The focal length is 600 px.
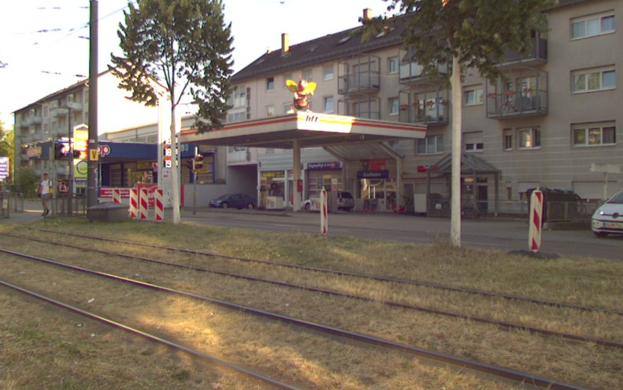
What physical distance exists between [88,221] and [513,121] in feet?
86.0

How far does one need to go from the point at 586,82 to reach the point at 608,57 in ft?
5.69

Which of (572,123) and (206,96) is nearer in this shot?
(206,96)

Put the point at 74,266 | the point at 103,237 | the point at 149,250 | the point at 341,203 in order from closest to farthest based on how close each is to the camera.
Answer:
the point at 74,266, the point at 149,250, the point at 103,237, the point at 341,203

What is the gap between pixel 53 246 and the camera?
553 inches

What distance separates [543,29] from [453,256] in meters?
4.25

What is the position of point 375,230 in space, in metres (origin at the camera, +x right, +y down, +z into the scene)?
(2.26, 1.22, 21.86)

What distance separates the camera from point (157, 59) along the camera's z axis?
53.4ft

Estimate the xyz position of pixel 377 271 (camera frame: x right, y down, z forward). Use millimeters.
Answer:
(1070, 1219, 9989)

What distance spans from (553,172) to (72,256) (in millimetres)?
30034

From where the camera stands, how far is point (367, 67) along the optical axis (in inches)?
1796

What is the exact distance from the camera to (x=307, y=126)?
103 feet

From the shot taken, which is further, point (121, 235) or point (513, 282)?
point (121, 235)

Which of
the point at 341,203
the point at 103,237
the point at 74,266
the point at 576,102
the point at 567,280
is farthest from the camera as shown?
the point at 341,203

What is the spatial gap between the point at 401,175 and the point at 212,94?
89.0ft

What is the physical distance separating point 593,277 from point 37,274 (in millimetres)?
8554

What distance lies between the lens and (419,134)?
1498 inches

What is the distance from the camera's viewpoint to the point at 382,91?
145 ft

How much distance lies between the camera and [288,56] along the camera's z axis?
56.6 m

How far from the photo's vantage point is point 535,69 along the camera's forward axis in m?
35.0

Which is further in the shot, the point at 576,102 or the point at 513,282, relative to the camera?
the point at 576,102

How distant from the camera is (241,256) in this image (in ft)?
40.2

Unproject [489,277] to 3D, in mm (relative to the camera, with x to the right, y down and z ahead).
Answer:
(2621, 1178, 9176)
